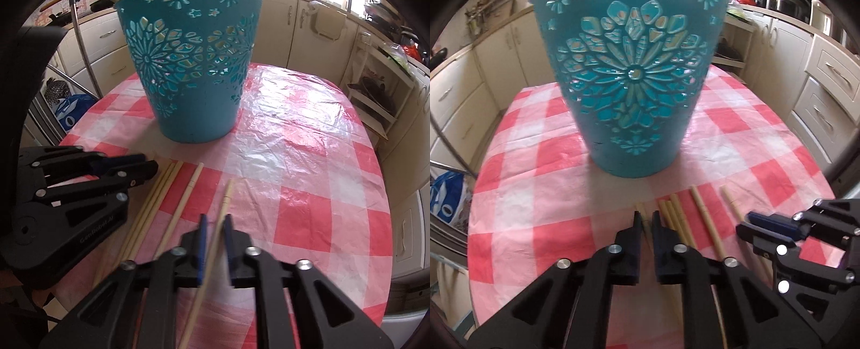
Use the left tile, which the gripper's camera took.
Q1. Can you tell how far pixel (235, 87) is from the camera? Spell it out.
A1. one hundred thirty-one millimetres

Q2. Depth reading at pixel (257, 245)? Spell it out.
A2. one hundred nineteen millimetres

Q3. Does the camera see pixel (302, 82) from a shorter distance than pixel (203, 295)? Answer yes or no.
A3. no

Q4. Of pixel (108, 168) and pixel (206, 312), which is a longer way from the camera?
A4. pixel (108, 168)

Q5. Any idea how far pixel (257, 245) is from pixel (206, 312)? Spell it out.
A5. sixty-six millimetres

